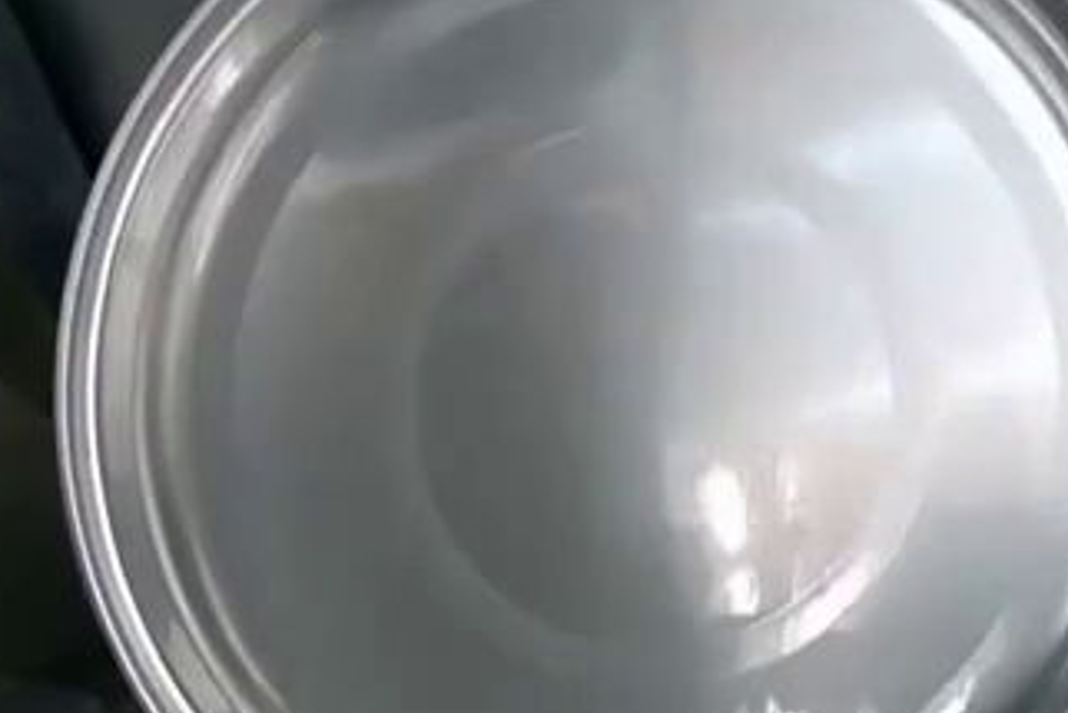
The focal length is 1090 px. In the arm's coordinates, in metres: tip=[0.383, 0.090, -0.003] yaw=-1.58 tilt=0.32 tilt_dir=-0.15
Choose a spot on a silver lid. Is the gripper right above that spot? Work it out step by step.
Silver lid: at (641, 326)
Where the gripper would land: (638, 641)
Gap right in the image ~ -0.004 m
Gap up in the image ~ 0.029 m
Image right, in the arm's axes = (cos(yaw), sin(yaw)) = (cos(-1.58), sin(-1.58)) = (-0.009, -1.000)
Image up, in the arm's axes = (-sin(yaw), cos(yaw)) = (1.000, -0.009)
Move = gap right * image right + gap up * image up = -0.004 * (-0.009, -1.000) + 0.029 * (1.000, -0.009) = (0.029, 0.004) m
Target = tip + move = (0.383, 0.090) + (0.029, 0.004) = (0.412, 0.094) m
Distance to move = sqrt(0.029**2 + 0.004**2) = 0.029 m
Lined up (within 0.02 m)? 0.029 >= 0.02, so no
